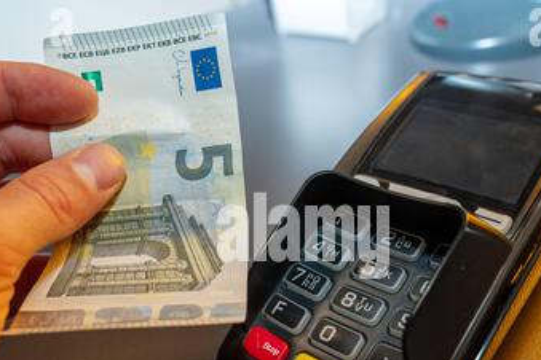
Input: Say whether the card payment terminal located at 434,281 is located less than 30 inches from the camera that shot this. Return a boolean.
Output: True
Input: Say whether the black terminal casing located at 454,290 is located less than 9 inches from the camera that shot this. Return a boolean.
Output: False
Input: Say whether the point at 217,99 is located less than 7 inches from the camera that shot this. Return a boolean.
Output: False
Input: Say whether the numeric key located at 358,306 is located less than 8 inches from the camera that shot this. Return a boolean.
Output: False
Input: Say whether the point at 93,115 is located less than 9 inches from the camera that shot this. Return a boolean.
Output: False
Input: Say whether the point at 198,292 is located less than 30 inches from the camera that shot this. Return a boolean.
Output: True
